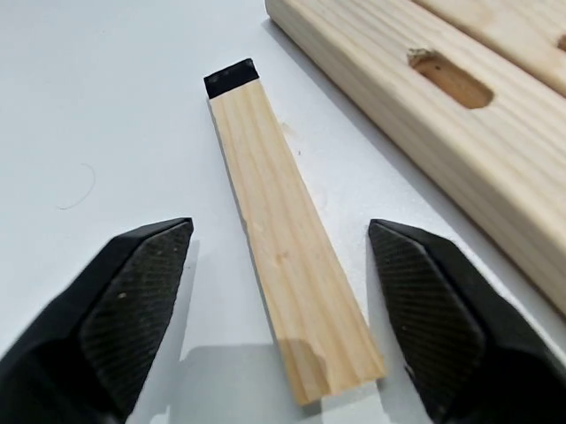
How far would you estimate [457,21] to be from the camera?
113 millimetres

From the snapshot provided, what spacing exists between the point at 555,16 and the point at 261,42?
13.5cm

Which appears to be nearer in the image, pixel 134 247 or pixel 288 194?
pixel 134 247

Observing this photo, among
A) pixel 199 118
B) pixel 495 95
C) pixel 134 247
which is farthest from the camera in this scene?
pixel 199 118

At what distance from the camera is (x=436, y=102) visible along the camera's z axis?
9.6 centimetres

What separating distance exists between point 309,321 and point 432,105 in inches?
3.39

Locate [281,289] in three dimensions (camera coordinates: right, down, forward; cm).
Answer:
(0.0, 2.2, 8.7)

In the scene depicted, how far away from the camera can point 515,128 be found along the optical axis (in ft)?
0.286

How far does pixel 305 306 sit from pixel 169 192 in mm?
81

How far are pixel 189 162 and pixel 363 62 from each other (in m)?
0.088

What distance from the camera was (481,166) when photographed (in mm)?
84

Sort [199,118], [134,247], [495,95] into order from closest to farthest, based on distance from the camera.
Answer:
[134,247] → [495,95] → [199,118]

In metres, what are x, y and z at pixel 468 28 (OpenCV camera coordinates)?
(0.078, -0.080, 0.111)

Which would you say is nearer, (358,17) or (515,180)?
(515,180)

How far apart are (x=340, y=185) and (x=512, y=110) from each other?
0.203 feet

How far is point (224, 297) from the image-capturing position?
9.9 centimetres

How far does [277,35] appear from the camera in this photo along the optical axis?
6.05 inches

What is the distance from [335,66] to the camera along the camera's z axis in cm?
12.5

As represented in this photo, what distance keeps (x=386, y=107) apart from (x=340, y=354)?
93mm

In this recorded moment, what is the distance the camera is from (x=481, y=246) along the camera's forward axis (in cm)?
9.2

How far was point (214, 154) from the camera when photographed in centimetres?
12.7

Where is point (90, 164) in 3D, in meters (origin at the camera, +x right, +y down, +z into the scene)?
(-0.097, -0.028, 0.136)
